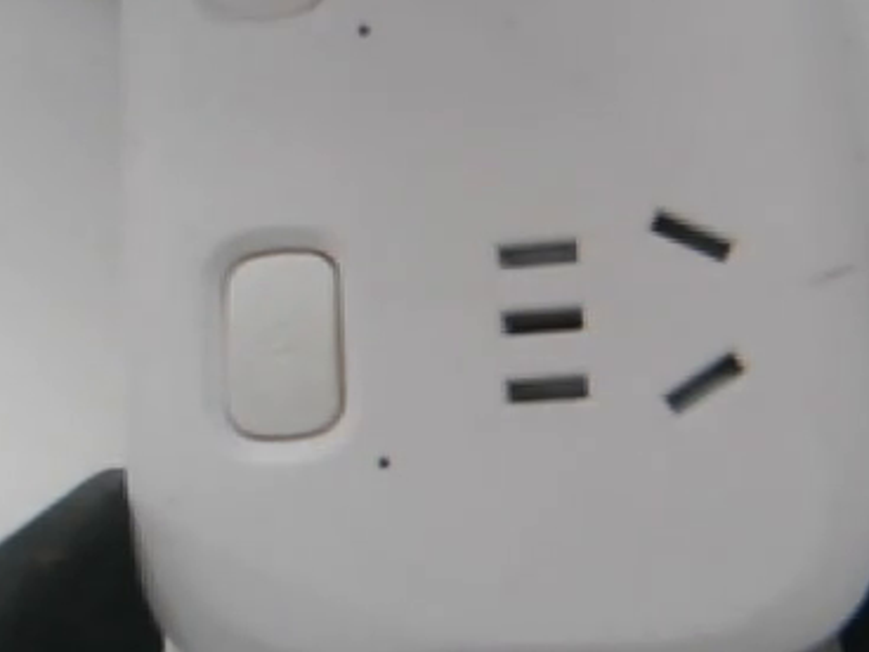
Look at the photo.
Q: Edge to edge, how wide is the switch at (282, 296), in centimeters?
A: around 1.1 cm
Q: How far does the switch at (282, 296) lie from the point of view of this shot, in centimeters?
A: around 10.7 cm
Q: What is the longest measurement of the switch at (282, 296), in centimeters?
A: around 1.7 cm
